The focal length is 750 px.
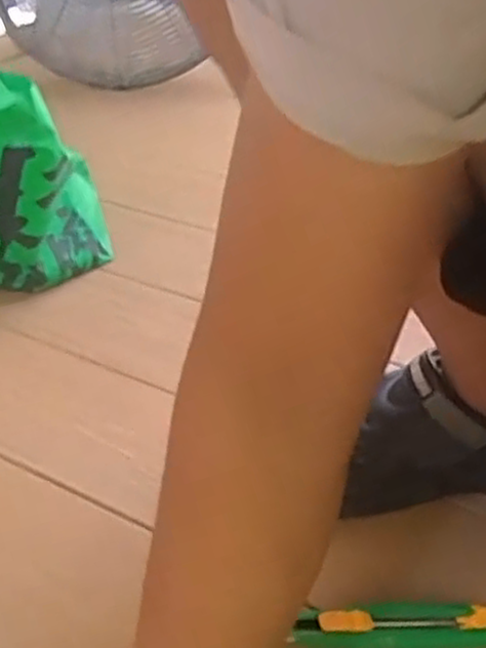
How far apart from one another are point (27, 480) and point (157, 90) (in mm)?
951

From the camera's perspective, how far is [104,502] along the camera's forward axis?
0.592 meters

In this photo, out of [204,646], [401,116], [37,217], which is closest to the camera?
[401,116]

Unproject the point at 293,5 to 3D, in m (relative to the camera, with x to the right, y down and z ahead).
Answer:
(0.013, -0.088, 0.228)

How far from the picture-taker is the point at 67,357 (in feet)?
2.482

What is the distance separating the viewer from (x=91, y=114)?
127.6 centimetres

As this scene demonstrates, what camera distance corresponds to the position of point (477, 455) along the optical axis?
0.580 meters

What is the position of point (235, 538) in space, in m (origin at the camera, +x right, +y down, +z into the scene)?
(-0.004, 0.104, 0.352)

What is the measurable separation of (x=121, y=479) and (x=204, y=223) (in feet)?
1.621

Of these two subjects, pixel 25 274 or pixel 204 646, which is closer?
pixel 204 646

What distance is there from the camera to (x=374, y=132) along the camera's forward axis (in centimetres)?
23.9

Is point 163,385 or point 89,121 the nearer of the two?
point 163,385

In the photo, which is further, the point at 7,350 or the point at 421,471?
the point at 7,350

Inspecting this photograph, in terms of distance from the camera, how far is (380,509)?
0.601 meters

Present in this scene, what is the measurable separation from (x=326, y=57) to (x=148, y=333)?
59.4 centimetres

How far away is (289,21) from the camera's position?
229mm

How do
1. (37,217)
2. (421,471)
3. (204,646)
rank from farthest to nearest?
(37,217), (421,471), (204,646)

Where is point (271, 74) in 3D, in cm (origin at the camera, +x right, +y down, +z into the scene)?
(0.7, -7.2, 23.3)

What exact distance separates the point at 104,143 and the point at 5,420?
2.125 feet

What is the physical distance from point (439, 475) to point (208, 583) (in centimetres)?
28.8

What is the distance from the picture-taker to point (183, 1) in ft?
1.188

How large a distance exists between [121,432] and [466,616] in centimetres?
32.5

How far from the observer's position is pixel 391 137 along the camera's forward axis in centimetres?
24.1
